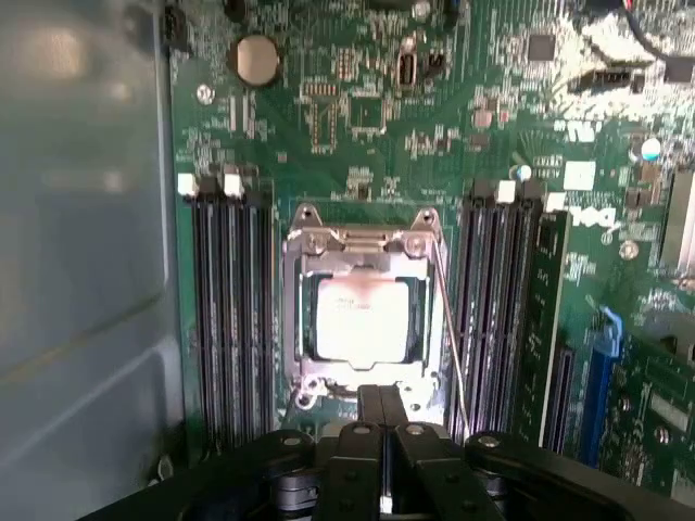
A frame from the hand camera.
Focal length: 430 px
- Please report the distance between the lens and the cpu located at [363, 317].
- 20.1 cm
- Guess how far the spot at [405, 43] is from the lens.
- 17.4 cm
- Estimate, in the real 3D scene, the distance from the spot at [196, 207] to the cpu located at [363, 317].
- 9.3 cm
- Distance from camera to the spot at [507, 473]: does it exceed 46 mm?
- Yes
